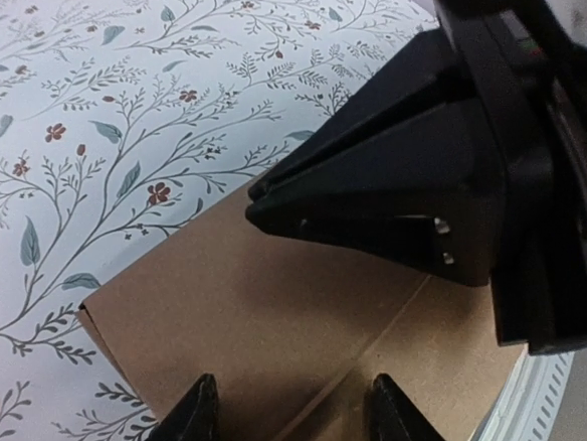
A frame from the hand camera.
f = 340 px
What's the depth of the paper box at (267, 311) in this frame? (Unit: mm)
About 120 millimetres.
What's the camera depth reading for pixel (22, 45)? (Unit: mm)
Maybe 221 millimetres.
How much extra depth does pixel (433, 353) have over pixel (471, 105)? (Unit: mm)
61 millimetres behind.
